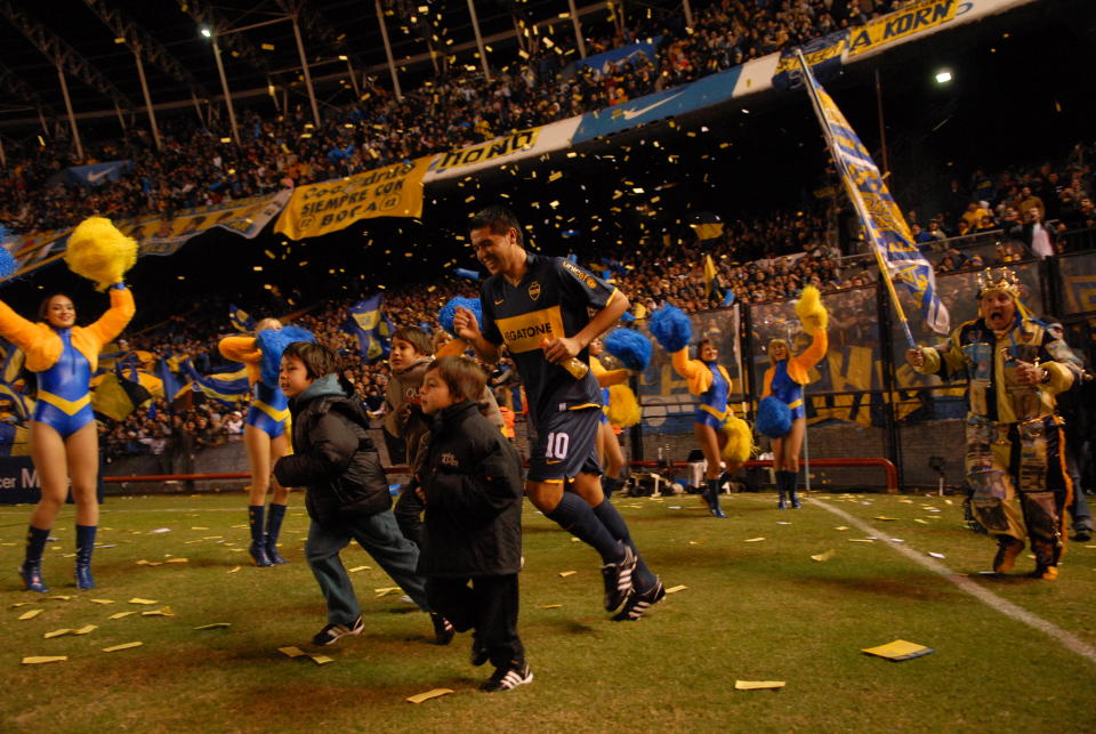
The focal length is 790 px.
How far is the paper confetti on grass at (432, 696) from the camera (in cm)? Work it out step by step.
Edge pixels: (407, 702), (451, 689)
Actual span ≈ 17.8 cm
Span in pixels = sqrt((451 - 407)^2 + (702 - 689)^2) = 46 px
Distance = focal length * actual span / span in pixels = 790 * 17.8 / 46 = 305.7 cm
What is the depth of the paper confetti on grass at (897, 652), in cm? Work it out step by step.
Edge pixels: (863, 653), (929, 647)
Actual span ≈ 28.8 cm
Span in pixels = sqrt((929 - 863)^2 + (653 - 647)^2) = 66 px
Distance = focal length * actual span / span in pixels = 790 * 28.8 / 66 = 344.7 cm
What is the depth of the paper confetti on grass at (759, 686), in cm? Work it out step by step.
Edge pixels: (733, 685), (785, 686)
Actual span ≈ 19.8 cm
Span in pixels = sqrt((785 - 733)^2 + (686 - 685)^2) = 52 px
Distance = focal length * actual span / span in pixels = 790 * 19.8 / 52 = 300.8 cm
